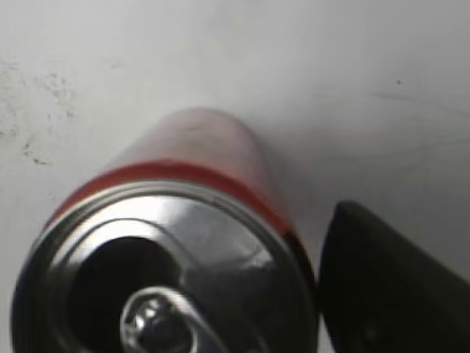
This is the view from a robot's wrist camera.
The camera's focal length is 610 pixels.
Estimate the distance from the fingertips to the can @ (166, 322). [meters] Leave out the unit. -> 0.014
